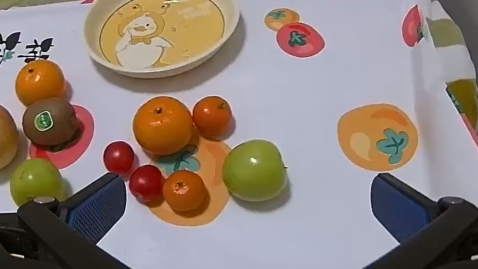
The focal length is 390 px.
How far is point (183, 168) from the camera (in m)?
0.363
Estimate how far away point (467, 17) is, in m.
0.985
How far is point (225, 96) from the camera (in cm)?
42.1
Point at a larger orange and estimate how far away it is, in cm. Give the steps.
Pixel: (163, 125)
Edges: (133, 125), (192, 125)
Size in pixels = 192 - 133 = 59 px
Real size ≈ 5.7 cm
Depth = focal length · real size / size in pixels = 390 · 5.7 / 59 = 37.7 cm
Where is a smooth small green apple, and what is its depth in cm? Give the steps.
Pixel: (255, 174)
Edges: (223, 182), (282, 161)
Size in pixels = √((282 - 223)² + (182 - 161)²) = 63 px
Real size ≈ 5.5 cm
Depth = focal length · real size / size in pixels = 390 · 5.5 / 63 = 34.0 cm
